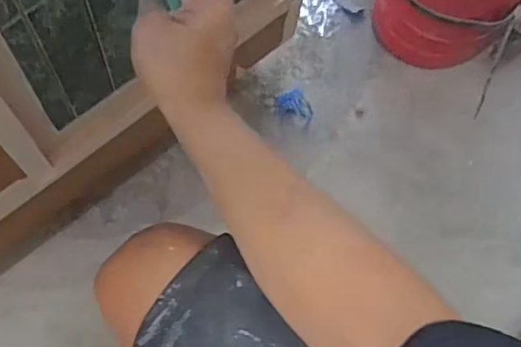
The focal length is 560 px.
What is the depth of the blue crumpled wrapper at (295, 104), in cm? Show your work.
Edge pixels: (273, 107), (311, 107)
Actual size ≈ 5.1 cm
Size in pixels = 311 - 273 = 38 px
Distance from the camera = focal length × actual size / size in pixels = 560 × 5.1 / 38 = 75.2 cm
